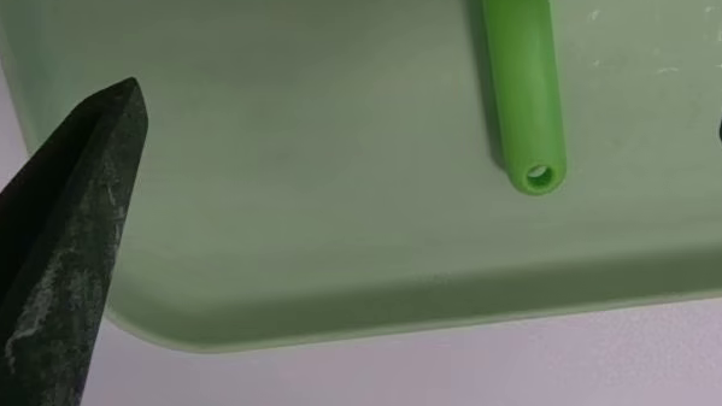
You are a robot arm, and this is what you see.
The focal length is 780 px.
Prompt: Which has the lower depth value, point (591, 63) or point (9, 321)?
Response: Point (9, 321)

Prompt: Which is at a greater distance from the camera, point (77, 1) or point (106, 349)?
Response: Point (106, 349)

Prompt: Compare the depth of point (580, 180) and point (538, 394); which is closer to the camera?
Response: Point (580, 180)

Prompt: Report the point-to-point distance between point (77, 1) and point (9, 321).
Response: 114 millimeters

